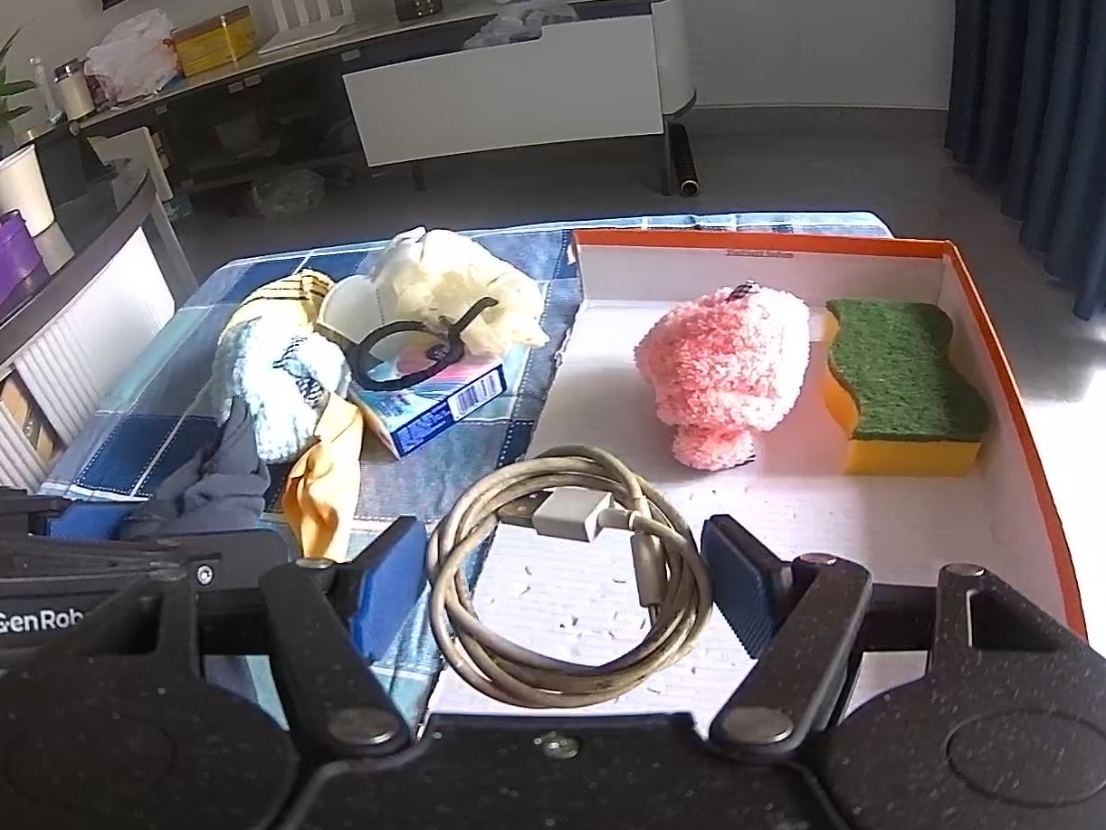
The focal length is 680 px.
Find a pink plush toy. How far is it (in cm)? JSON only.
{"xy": [724, 360], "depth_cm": 27.3}
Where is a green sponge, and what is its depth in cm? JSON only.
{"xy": [890, 348], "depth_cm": 30.3}
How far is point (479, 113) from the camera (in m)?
1.22
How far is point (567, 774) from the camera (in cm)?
5.1
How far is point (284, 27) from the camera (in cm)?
150.5
